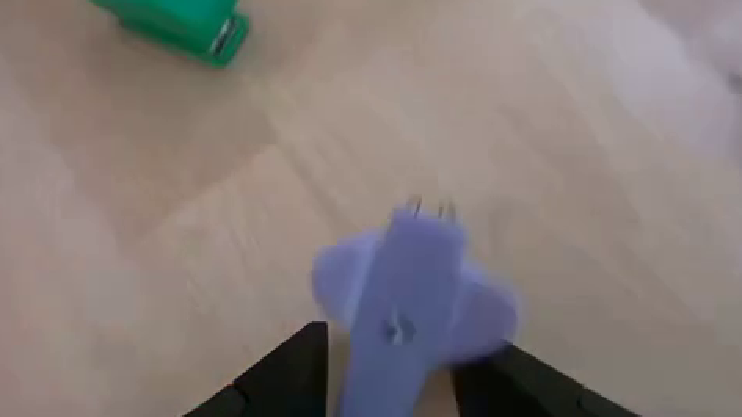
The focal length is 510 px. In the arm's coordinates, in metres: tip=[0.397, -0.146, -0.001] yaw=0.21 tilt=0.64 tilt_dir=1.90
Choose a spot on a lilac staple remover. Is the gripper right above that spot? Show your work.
Lilac staple remover: at (400, 304)
Spot straight below the gripper: (388, 344)
Error right in the picture ≈ 0.002 m
Error up in the picture ≈ 0.005 m
Picture right, in the arm's axes = (cos(yaw), sin(yaw)) = (cos(0.21), sin(0.21)) = (0.978, 0.208)
Picture up, in the arm's axes = (-sin(yaw), cos(yaw)) = (-0.208, 0.978)
Move = error right * picture right + error up * picture up = 0.002 * (0.978, 0.208) + 0.005 * (-0.208, 0.978) = (0.001, 0.005) m
New position = tip + move = (0.397, -0.146) + (0.001, 0.005) = (0.398, -0.141) m
Length of the move = sqrt(0.001^2 + 0.005^2) = 0.005 m
Lined up (within 0.02 m)? 0.005 < 0.02, so yes
